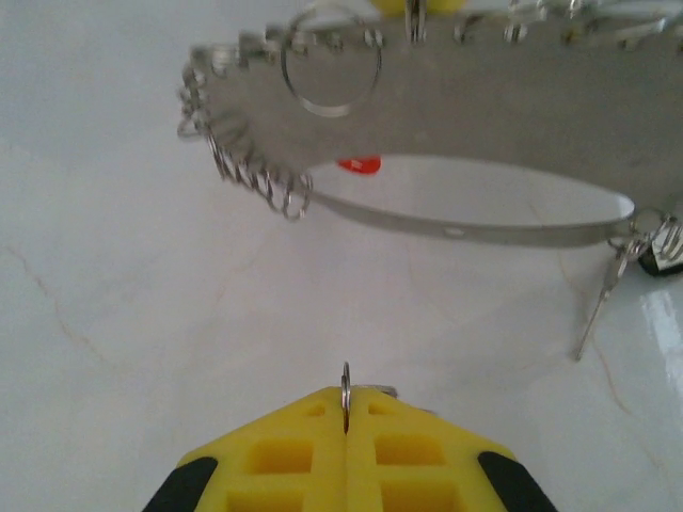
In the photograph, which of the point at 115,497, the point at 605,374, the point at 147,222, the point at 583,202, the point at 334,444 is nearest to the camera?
the point at 334,444

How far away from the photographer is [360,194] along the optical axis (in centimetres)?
22.8

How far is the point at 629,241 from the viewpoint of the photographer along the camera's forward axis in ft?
0.589

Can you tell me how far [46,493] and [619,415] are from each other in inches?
11.63

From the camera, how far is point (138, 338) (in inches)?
9.69

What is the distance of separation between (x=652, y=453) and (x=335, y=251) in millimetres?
159

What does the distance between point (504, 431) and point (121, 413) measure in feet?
0.666

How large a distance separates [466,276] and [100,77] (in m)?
0.316

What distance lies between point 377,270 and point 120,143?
0.703 feet

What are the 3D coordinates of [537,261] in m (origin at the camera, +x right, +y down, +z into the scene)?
(0.089, 0.003, 0.191)

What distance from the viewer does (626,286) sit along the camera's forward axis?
7.00 inches

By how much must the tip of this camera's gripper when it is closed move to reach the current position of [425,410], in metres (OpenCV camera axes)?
(0.036, 0.035, 0.095)

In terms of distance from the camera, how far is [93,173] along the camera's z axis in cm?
29.7

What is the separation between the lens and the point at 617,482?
0.160 m

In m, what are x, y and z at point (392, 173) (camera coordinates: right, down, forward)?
(0.027, -0.044, 0.226)

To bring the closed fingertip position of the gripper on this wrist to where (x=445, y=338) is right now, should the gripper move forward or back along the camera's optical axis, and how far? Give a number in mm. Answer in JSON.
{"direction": "forward", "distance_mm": 100}

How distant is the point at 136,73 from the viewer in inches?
12.35

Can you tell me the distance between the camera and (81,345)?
25.8 centimetres

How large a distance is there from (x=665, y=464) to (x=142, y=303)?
10.45 inches

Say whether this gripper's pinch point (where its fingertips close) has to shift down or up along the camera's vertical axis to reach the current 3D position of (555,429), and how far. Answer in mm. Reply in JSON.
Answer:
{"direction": "down", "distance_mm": 37}

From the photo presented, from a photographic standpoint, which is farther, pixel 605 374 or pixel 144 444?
pixel 144 444

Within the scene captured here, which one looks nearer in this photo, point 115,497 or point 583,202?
point 583,202

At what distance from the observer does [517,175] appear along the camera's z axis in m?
0.205

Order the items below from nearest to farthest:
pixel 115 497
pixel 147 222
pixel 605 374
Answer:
1. pixel 605 374
2. pixel 115 497
3. pixel 147 222

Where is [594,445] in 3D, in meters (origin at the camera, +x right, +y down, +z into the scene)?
(0.101, 0.076, 0.166)

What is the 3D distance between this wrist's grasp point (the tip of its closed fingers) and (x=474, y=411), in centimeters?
11.0

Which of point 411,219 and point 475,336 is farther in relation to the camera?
point 411,219
